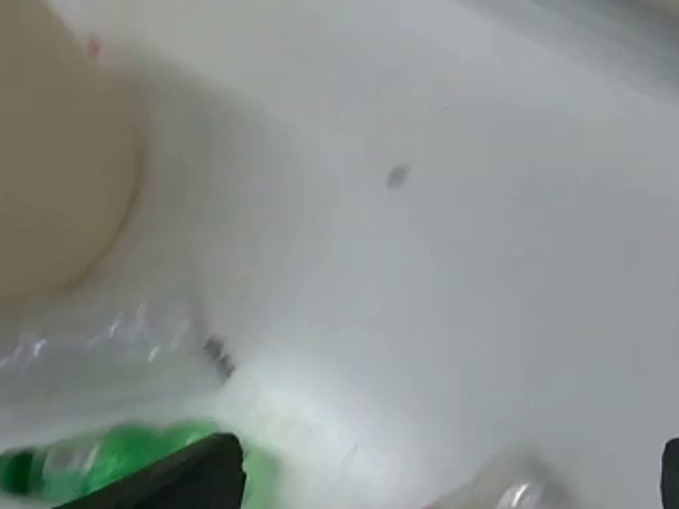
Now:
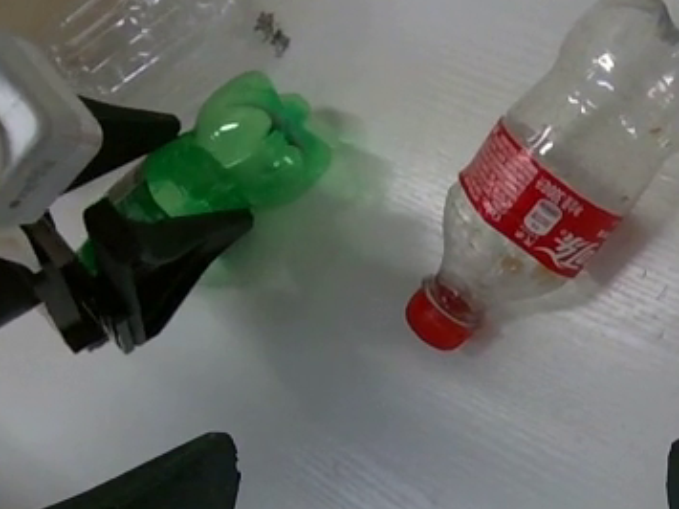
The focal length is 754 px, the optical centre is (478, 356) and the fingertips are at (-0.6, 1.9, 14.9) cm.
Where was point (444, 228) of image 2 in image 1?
out of view
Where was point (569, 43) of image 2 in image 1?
[480, 476]
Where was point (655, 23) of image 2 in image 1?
[544, 484]
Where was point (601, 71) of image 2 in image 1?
[504, 506]
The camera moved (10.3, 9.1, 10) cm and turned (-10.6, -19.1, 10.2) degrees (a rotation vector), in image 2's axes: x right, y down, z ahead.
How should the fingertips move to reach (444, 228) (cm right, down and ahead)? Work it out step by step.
Match in image 1: out of view, so can't triangulate
Depth by eye ≈ 30.5 cm
Right of the camera = (x − centre x) × depth ÷ focal length = (444 − 478) × 30.5 ÷ 754 = -1.4 cm
Down from the camera = (y − centre y) × depth ÷ focal length = (228 − 356) × 30.5 ÷ 754 = -5.2 cm
Offset = (right, down, depth) − fingertips = (-1.4, -5.2, 30.5) − (-0.6, 1.9, 14.9) = (-0.8, -7.1, 15.6) cm
Would the fingertips close on that exact spot? no
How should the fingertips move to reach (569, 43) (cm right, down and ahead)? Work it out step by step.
Match in image 1: (480, 476)
Lens distortion: small
Without the rotation = (480, 476) rotated by (10.6, 19.1, -10.2) degrees = (749, 312)
Disparity in y = 312 − 43 = 269 px
Pixels from centre = 312 − 356 = -44 px
Depth = (focal length × move down − pixels from centre × move ahead) ÷ disparity = (754 × 9.1 − (-44) × 10) ÷ 269 = (6861.4 − (-440)) ÷ 269 = 7301.4 ÷ 269 = 27.1 cm
Right of the camera = (x − centre x) × depth ÷ focal length = (569 − 478) × 27.1 ÷ 754 = 3.3 cm
Down from the camera = (y − centre y) × depth ÷ focal length = (43 − 356) × 27.1 ÷ 754 = -11.2 cm
Offset = (right, down, depth) − fingertips = (3.3, -11.2, 27.1) − (-0.6, 1.9, 14.9) = (3.9, -13.1, 12.2) cm
Would the fingertips close on that exact spot? no
